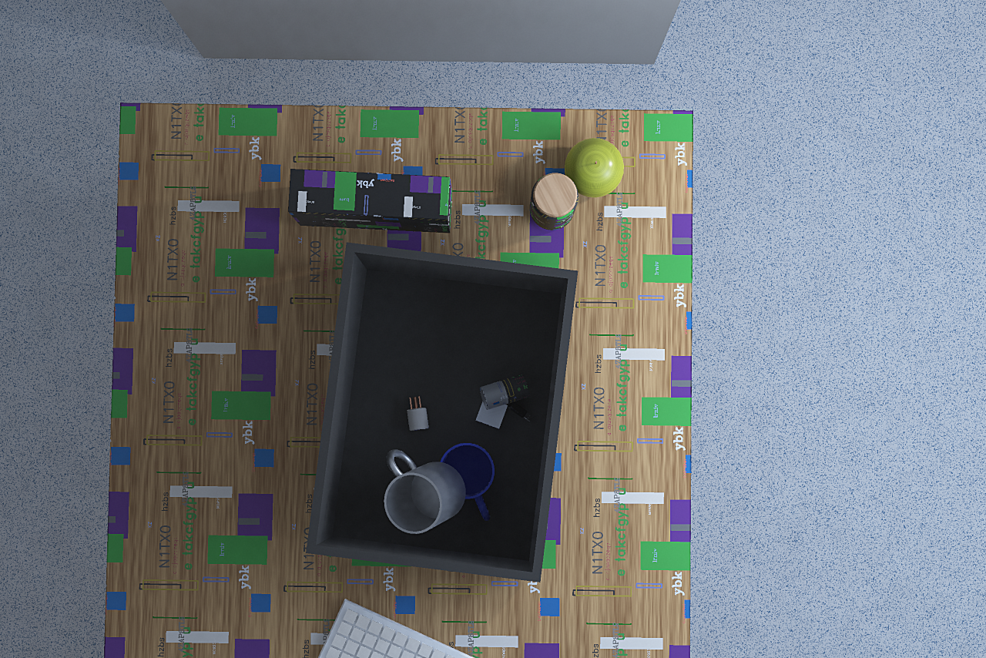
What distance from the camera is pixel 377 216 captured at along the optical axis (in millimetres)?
2265

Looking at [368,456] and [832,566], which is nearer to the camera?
[368,456]

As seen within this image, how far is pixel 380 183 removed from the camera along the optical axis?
2260mm

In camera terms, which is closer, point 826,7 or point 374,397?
point 374,397

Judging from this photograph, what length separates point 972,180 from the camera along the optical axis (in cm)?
313.5

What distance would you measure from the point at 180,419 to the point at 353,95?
0.96 meters

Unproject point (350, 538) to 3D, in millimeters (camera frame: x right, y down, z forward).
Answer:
(-199, 292, 2369)

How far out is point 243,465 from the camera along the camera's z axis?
237.9cm

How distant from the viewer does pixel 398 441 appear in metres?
2.38

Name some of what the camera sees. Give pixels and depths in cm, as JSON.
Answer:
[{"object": "charger", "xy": [417, 416], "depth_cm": 234.3}]

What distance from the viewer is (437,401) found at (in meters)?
2.38

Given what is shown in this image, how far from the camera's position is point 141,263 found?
94.44 inches

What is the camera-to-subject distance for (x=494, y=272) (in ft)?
7.26

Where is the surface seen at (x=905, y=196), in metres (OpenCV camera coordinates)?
(0.763, -0.246, 3.133)

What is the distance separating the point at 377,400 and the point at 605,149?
473 mm

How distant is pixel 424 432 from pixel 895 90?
128.4 centimetres

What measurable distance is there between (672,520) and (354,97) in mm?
1160
